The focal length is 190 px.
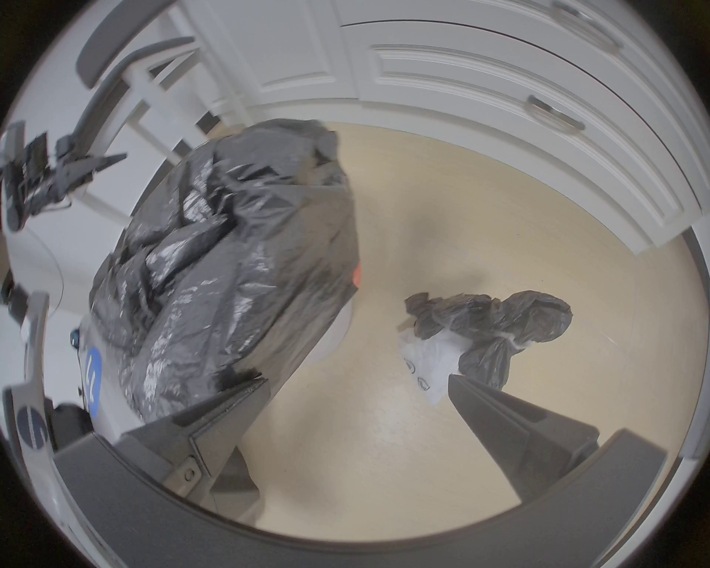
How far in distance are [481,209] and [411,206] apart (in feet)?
0.437

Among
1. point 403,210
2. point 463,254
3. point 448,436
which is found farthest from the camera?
point 403,210

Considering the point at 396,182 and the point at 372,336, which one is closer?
the point at 372,336

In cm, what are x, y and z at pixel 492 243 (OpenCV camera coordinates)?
(23.3, -6.9, 27.8)

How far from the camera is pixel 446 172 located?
33.3 centimetres

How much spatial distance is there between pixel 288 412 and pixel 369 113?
66.0 centimetres

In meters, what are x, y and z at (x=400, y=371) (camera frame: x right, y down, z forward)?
(0.067, 0.125, 0.260)

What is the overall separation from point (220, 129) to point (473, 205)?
115.9 centimetres

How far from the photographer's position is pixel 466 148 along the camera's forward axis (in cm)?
33.5

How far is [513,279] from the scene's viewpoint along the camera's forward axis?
10.04 inches

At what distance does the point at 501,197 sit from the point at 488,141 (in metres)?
0.127

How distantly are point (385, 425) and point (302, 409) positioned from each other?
5.25 inches

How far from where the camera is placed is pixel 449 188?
1.058ft

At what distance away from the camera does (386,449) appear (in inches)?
8.99

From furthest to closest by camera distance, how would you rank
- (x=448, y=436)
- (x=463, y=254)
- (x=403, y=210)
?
(x=403, y=210) → (x=463, y=254) → (x=448, y=436)

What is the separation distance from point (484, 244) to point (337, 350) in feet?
0.979

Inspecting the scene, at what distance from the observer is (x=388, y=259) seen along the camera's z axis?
12.30 inches

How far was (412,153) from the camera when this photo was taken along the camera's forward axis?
36.2cm

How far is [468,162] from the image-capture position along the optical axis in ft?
1.074

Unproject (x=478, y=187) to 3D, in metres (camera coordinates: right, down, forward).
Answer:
(0.243, -0.191, 0.309)

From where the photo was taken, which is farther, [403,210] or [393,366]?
[403,210]

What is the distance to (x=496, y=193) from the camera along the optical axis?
0.978ft

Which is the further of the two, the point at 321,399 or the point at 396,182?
the point at 396,182
